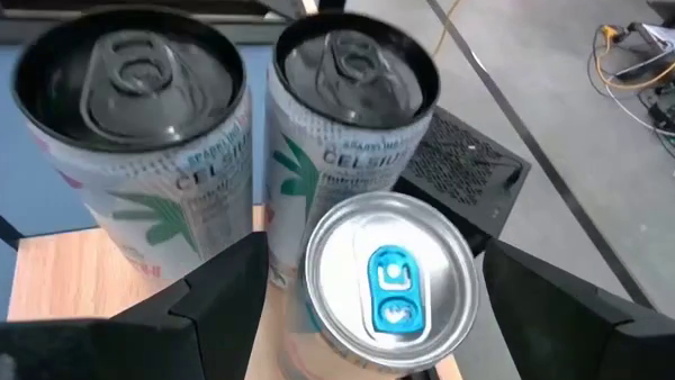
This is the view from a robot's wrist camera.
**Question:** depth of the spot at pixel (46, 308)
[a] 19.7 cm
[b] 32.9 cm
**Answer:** a

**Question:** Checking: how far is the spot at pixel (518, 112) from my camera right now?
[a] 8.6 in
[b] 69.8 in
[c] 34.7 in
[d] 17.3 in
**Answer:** b

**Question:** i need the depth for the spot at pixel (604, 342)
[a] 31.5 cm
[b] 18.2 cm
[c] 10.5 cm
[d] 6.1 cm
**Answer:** d

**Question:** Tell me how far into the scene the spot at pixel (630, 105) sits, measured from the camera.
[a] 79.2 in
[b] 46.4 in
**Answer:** a

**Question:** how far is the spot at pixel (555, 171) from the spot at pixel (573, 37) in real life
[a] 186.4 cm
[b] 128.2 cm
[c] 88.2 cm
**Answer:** b

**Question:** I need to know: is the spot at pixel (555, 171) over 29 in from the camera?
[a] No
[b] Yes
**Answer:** b

